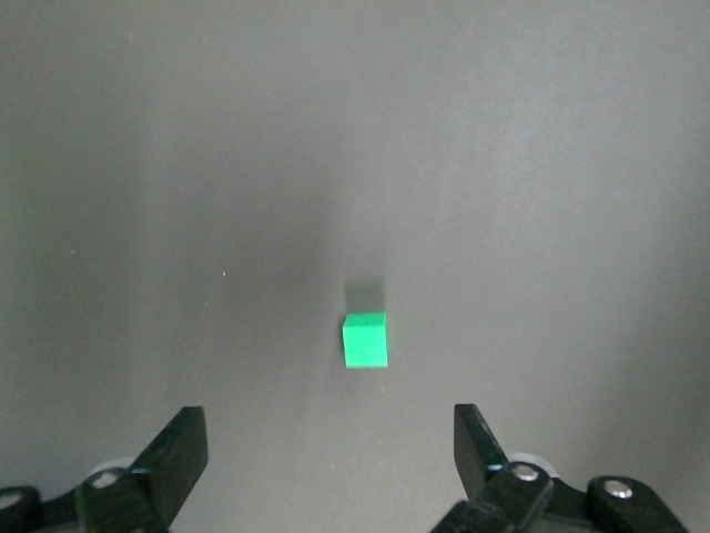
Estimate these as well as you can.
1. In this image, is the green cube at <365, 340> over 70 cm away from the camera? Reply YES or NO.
NO
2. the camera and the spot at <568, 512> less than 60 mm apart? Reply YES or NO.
NO
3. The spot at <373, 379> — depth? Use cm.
39.5 cm
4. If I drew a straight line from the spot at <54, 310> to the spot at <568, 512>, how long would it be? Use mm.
460 mm
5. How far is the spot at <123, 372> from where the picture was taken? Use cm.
41.6 cm
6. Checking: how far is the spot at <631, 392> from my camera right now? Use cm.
37.6 cm
